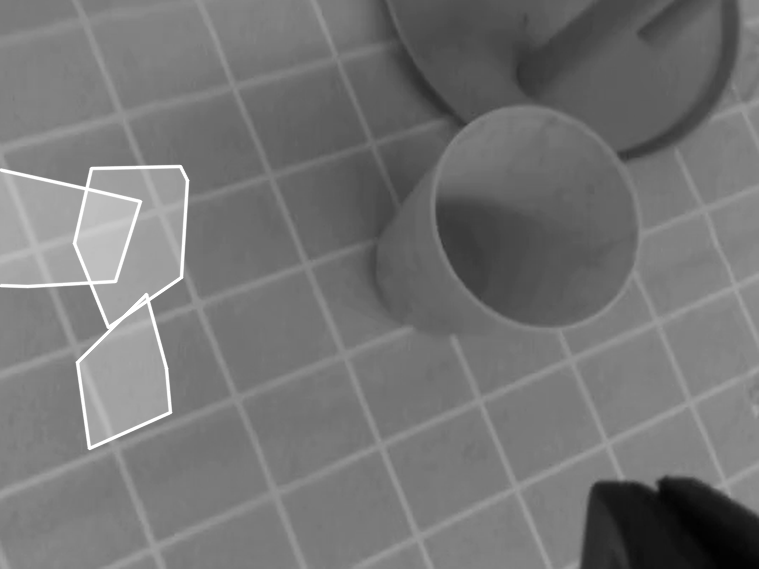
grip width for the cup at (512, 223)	9.1 centimeters
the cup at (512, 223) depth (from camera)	35.5 centimeters
